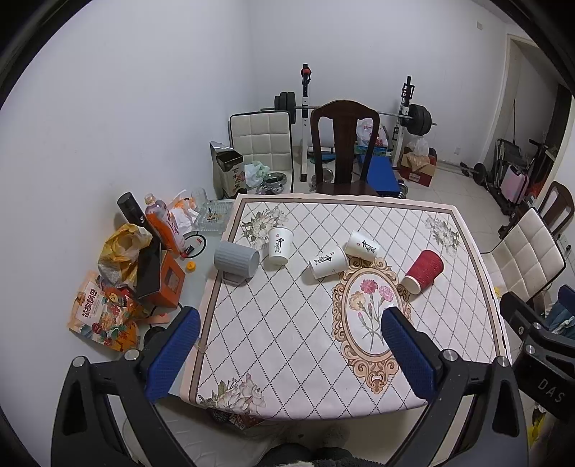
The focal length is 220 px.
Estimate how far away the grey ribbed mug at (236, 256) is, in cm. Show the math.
True size: about 7.9 cm
Edges: (232, 274), (240, 245)
Apparent size = sqrt((240 - 232)^2 + (274 - 245)^2) = 30 px
Depth = focal length * true size / apparent size = 220 * 7.9 / 30 = 57.9 cm
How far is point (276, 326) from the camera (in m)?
0.51
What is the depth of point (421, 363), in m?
0.07
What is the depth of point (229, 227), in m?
0.73
